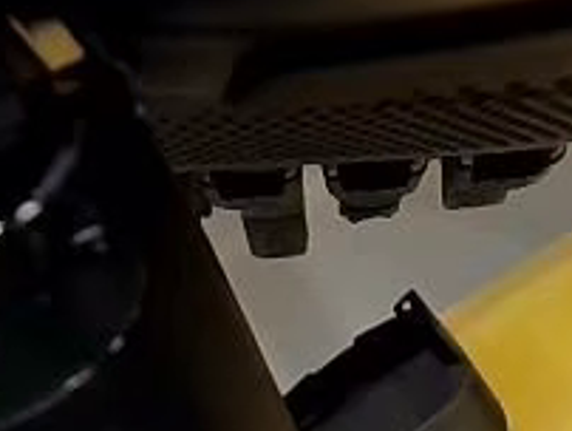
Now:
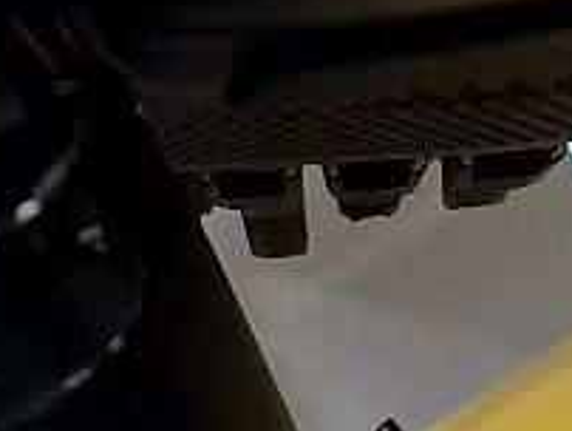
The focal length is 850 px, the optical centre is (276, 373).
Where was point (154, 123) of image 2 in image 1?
on the gripper
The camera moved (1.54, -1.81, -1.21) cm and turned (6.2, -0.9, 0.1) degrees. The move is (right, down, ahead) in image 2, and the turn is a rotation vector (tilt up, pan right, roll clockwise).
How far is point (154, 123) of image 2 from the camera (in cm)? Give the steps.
In image 1: it moves with the camera, so can't triangulate
Depth ≈ 6.6 cm
